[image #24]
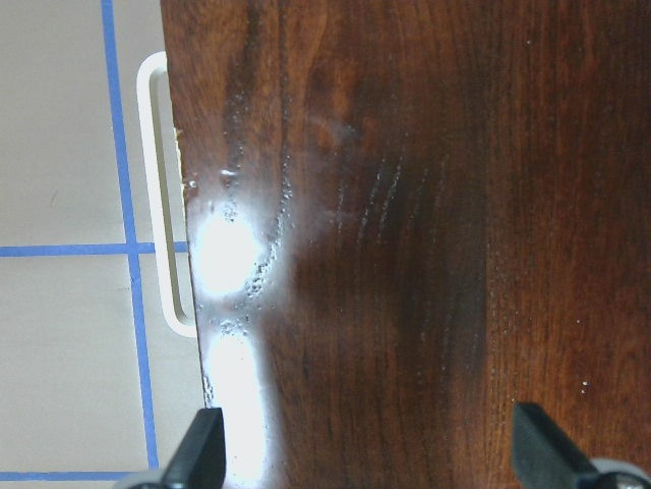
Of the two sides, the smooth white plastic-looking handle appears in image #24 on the left.
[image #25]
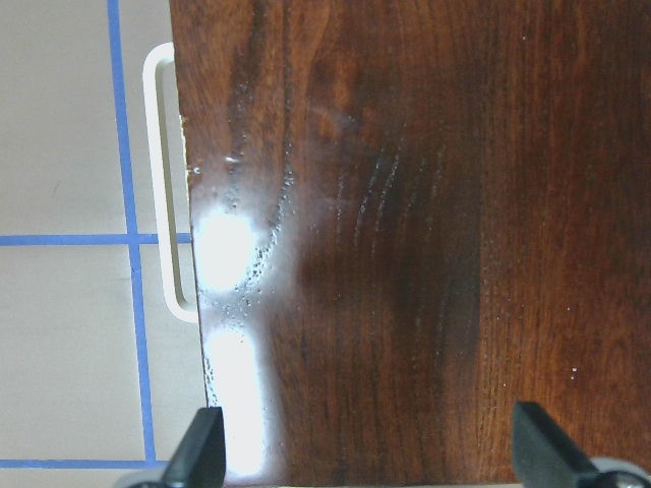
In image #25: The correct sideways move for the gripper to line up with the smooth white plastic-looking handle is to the left.
